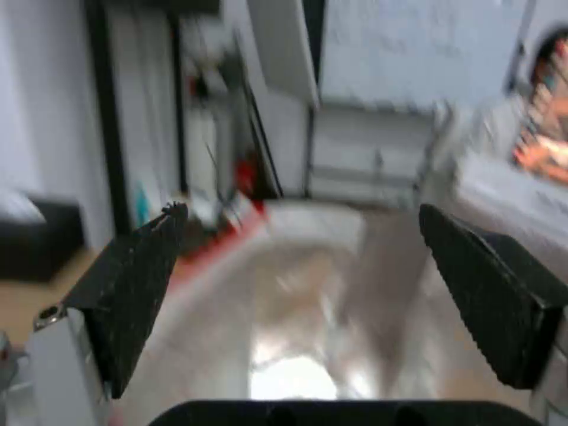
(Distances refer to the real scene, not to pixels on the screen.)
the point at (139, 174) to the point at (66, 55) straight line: 0.34 m
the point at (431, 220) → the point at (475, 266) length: 0.03 m
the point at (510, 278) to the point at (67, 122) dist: 0.96 m
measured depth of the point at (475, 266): 0.09 m
